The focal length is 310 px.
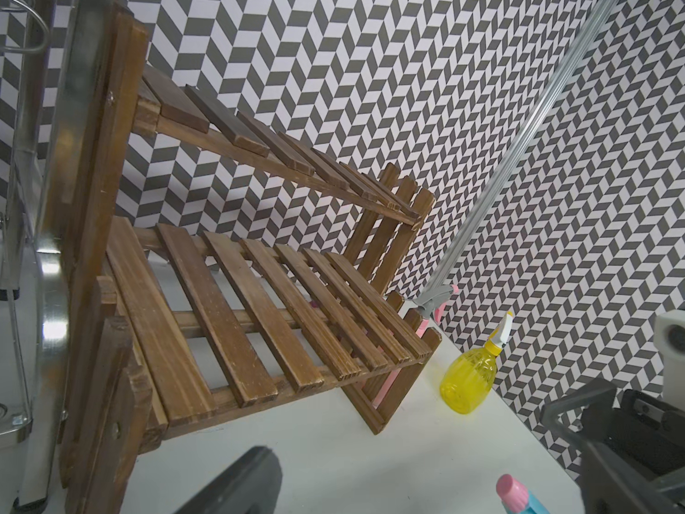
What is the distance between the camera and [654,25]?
0.586 metres

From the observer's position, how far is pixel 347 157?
0.620 m

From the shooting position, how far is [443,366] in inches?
26.14

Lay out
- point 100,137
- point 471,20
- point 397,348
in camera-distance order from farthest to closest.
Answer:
point 471,20 → point 397,348 → point 100,137

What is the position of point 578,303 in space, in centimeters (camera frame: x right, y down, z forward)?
(55.1, 10.1, 62.6)

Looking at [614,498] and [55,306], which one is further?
[55,306]

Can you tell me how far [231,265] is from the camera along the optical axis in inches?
13.37

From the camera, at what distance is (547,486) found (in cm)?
47.0

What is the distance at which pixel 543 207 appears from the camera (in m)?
0.715

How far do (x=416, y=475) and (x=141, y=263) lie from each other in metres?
0.389

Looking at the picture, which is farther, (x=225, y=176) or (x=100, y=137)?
(x=225, y=176)

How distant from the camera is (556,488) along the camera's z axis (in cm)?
47.5

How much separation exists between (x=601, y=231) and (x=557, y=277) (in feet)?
0.446

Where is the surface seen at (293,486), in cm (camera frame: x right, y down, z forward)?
(-4.9, 22.7, 32.9)

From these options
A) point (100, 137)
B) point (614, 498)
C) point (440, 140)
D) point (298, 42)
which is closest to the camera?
point (614, 498)

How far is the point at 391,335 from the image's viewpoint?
1.194 feet

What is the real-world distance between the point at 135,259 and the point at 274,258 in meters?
0.138

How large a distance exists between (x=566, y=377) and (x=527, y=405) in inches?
4.77

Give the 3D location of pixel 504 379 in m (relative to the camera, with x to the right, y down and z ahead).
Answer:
(0.428, 0.302, 0.733)

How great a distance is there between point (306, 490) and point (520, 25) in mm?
867

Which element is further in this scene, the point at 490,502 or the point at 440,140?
the point at 440,140

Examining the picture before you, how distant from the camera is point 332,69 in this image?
0.528 meters

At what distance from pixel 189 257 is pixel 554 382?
30.35 inches
